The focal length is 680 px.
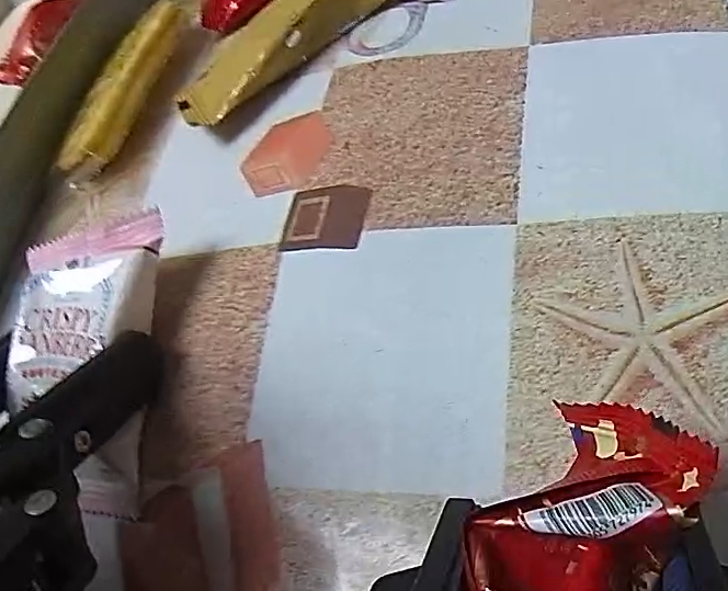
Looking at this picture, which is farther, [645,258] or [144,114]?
[144,114]

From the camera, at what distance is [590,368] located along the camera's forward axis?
5.30 inches

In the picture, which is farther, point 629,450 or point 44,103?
point 44,103

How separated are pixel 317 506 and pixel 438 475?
29 millimetres

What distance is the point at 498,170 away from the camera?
169mm

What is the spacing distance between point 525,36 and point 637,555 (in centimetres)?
15.6

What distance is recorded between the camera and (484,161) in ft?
0.56

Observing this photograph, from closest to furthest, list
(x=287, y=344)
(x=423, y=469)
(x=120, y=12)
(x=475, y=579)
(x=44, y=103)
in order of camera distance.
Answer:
(x=475, y=579)
(x=423, y=469)
(x=287, y=344)
(x=44, y=103)
(x=120, y=12)

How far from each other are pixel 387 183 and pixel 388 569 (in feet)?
0.32

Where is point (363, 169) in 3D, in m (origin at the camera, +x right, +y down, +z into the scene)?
(-0.001, -0.034, 0.185)

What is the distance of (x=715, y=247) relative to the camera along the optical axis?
0.14 m

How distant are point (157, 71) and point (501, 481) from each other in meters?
0.19

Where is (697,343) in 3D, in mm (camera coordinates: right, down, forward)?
(69, 10, 128)

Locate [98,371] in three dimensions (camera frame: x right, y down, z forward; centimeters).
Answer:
(-6.7, 1.7, 15.7)

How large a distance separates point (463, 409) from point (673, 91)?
0.10 m

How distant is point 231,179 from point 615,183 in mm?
114

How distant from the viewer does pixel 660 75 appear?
16.5 centimetres

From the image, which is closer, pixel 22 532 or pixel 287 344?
pixel 22 532

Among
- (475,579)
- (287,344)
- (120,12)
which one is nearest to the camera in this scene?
(475,579)

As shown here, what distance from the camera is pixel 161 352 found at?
0.603 ft

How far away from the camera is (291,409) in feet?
0.52

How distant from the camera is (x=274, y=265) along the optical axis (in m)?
0.18

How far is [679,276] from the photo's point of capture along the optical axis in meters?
0.14
